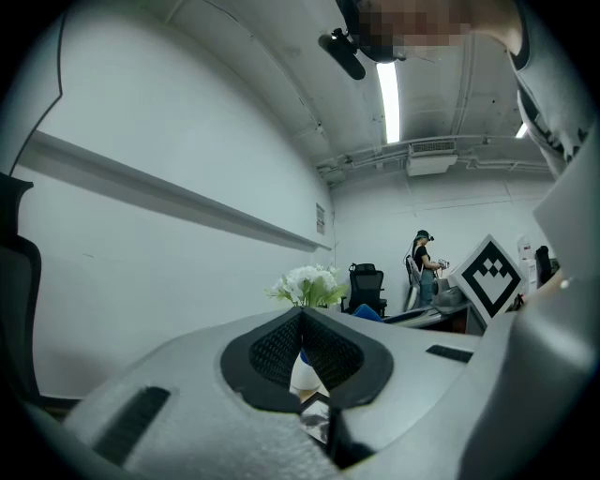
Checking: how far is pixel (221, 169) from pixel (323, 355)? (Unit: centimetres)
127.4cm

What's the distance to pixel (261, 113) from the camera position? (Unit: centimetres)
142.9cm

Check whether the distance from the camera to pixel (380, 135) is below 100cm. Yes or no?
no

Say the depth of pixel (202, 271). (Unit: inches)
36.0in

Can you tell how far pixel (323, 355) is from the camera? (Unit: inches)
2.9in

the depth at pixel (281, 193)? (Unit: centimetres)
167.8cm

